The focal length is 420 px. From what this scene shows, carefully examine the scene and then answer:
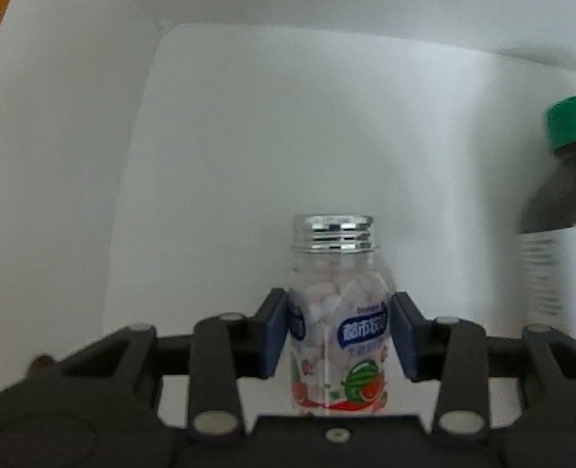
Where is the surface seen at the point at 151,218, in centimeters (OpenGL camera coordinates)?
(-6.6, 0.7, -19.4)

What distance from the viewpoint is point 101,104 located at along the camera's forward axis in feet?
0.539

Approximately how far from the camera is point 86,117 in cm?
15.6

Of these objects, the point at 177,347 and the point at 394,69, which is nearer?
the point at 177,347

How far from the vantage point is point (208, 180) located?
0.189m

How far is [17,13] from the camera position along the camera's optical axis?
0.342ft

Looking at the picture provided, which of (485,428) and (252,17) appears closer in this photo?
(485,428)

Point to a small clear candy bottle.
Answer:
(336,279)

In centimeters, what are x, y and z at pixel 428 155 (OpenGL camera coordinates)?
(6.0, 3.3, -16.9)

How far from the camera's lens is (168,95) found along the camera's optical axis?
0.630 ft

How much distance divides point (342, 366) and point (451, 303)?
72 millimetres

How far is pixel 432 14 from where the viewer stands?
0.142 metres

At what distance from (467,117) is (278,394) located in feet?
0.472

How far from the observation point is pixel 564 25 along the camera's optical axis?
0.119m

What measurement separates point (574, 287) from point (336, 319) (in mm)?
76

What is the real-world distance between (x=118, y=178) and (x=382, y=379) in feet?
0.490

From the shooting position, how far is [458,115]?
16.6 centimetres

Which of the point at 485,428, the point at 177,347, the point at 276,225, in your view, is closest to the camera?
the point at 485,428
